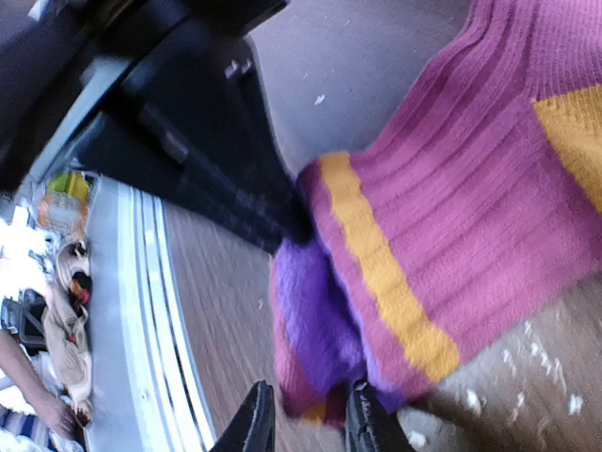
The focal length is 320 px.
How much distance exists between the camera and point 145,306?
0.247 meters

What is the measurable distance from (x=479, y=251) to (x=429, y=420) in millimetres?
51

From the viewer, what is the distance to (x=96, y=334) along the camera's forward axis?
1.300 ft

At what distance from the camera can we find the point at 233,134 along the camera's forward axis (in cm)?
7.5

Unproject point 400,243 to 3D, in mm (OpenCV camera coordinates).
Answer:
(27, 5, 88)

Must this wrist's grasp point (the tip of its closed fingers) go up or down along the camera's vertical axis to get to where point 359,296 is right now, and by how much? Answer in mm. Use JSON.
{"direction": "up", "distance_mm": 34}

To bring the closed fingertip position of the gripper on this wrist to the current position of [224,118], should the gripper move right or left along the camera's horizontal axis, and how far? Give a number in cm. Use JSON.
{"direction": "left", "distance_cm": 2.1}

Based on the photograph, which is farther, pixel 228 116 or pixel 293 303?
pixel 293 303

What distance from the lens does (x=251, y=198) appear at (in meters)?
0.090

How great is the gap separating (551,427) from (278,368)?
7.9cm

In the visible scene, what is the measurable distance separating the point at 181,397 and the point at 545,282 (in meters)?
0.207

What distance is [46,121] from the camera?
2.37 inches

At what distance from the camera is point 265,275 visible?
0.144 meters

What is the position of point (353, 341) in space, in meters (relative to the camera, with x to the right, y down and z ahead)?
(0.014, 0.035, 0.090)

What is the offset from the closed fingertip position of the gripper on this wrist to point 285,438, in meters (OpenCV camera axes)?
(-0.010, 0.035, 0.020)

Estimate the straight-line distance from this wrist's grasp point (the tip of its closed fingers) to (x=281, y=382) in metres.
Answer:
0.015

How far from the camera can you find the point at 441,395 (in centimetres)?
7.8

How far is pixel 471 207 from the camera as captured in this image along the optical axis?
79mm

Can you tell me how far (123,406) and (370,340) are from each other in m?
0.310

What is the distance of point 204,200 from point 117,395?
328mm

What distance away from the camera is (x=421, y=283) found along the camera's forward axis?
0.081m

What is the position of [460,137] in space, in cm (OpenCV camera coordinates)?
(4.6, -2.6, 8.6)

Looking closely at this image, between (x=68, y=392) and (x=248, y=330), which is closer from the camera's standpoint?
(x=248, y=330)

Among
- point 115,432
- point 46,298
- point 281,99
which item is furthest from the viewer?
point 46,298

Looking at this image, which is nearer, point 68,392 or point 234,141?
point 234,141

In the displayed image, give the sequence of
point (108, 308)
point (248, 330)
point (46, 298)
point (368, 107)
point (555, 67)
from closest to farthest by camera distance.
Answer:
1. point (555, 67)
2. point (368, 107)
3. point (248, 330)
4. point (108, 308)
5. point (46, 298)

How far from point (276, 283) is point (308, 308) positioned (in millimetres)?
15
